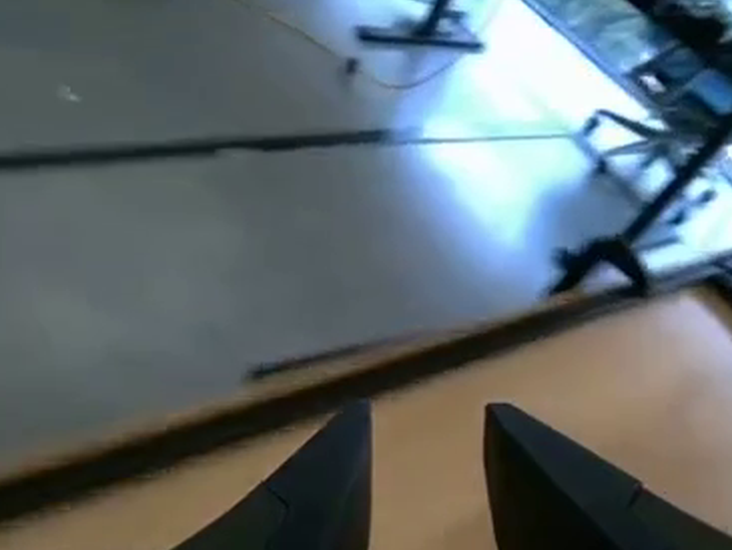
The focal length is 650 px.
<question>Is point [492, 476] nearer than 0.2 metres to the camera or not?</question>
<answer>Yes</answer>
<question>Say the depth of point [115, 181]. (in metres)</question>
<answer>About 1.710 metres from the camera.</answer>
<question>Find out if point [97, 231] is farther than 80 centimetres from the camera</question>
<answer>Yes</answer>
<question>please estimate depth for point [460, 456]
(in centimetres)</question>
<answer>Its depth is about 44.2 centimetres.</answer>
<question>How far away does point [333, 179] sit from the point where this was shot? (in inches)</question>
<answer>The camera is 81.8 inches from point [333, 179].</answer>
